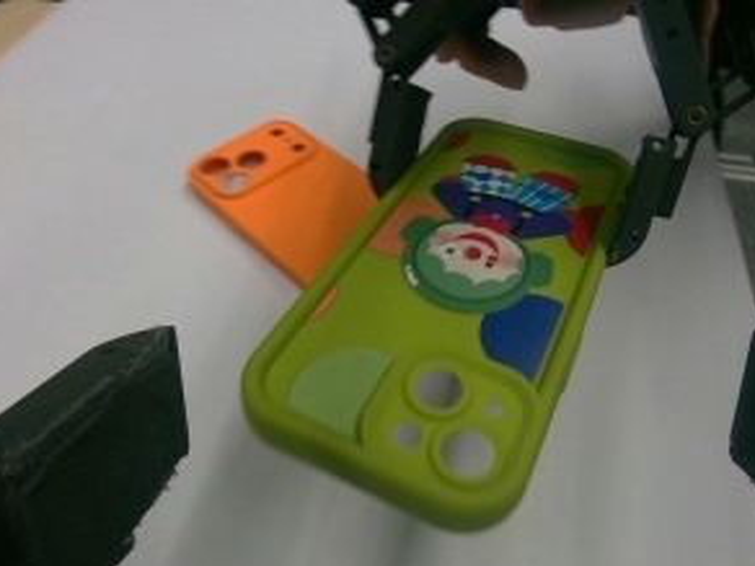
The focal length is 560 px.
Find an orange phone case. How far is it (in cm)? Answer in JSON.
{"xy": [283, 195], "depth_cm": 30.3}
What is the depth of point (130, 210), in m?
0.311
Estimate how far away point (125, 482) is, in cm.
7.1
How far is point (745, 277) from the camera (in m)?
0.289
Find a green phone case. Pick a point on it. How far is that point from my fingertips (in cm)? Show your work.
Where the fingertips would meet: pixel (456, 347), depth ≈ 11.4 cm
Green phone case: pixel (448, 316), depth ≈ 15.7 cm
Ahead = object depth - fingertip depth = 15.7 - 11.4 = 4.3 cm
Right of the fingertips ≈ 0.2 cm
Down from the fingertips ≈ -0.6 cm
Total distance = √(ahead² + right² + down²) = √(4.3² + 0.2² + (-0.6)²) = 4.3 cm
